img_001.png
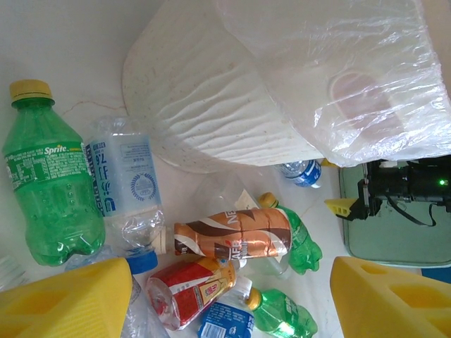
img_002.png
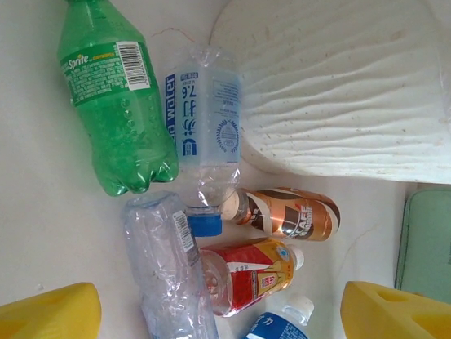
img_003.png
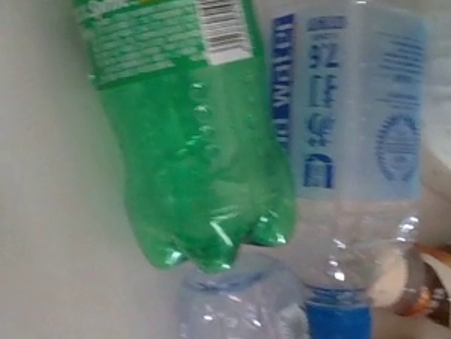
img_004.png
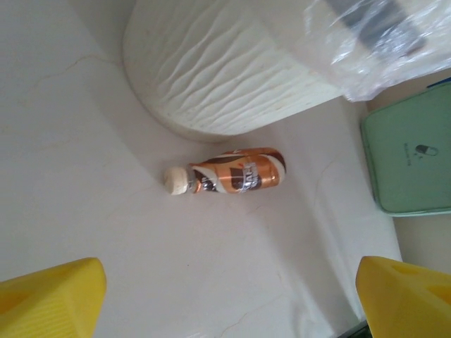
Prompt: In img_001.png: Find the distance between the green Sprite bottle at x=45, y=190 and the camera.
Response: 0.220 m.

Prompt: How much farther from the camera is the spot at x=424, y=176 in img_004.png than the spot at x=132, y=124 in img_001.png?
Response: 0.284 m.

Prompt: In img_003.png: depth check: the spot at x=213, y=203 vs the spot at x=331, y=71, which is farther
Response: The spot at x=331, y=71.

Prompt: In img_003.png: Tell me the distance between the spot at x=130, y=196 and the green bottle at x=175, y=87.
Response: 0.046 m.

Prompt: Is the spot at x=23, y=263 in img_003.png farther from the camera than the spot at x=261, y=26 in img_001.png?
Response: Yes.

